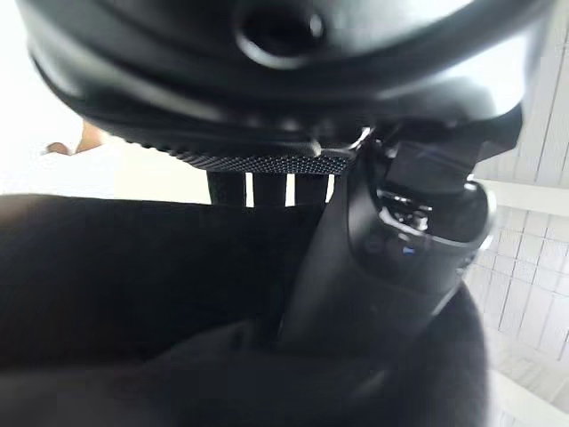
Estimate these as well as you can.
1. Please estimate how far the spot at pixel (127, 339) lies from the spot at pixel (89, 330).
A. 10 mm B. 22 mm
A.
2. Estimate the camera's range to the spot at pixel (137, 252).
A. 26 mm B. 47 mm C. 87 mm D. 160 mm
C.
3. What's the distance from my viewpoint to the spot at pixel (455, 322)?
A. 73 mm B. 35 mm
A.
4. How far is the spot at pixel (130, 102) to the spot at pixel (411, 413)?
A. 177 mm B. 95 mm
B.
